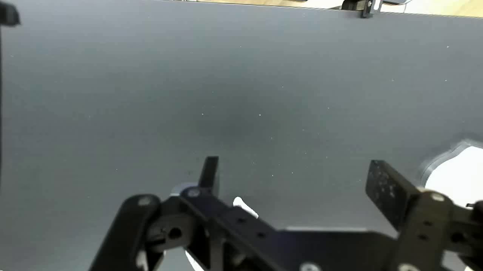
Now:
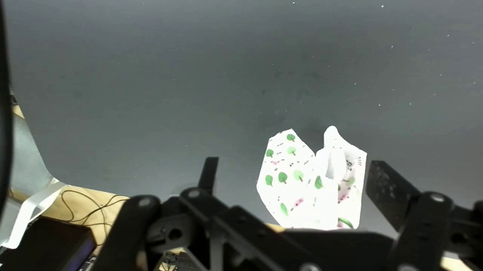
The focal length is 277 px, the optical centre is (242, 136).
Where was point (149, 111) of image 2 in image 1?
[94, 197]
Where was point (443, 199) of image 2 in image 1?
on the gripper
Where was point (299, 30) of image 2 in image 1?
[208, 131]
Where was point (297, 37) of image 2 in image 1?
[208, 135]
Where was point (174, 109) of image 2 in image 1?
[116, 193]
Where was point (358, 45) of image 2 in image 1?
[250, 138]
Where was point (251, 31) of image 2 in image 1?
[174, 133]
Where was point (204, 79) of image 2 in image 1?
[141, 168]
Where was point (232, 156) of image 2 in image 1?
hidden
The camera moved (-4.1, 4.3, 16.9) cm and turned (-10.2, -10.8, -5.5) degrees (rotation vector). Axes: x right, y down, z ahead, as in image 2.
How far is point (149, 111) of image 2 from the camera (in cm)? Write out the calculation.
Match in image 1: (94, 197)
Lens distortion: small
Without the rotation = (94, 197) rotated by (10.2, 10.8, 5.5) degrees = (155, 133)
Parallax in y = 133 − 111 = 22 px
Pixels from centre = 133 − 136 = -3 px
Depth = (focal length × move down − pixels from centre × move ahead) / parallax = (277 × 4.3 − (-3) × 16.9) / 22 = (1191.1 − (-50.7)) / 22 = 1241.8 / 22 = 56.4 cm
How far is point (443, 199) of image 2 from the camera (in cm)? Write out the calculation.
Match in image 1: it moves with the camera, so can't triangulate
Depth ≈ 11.5 cm
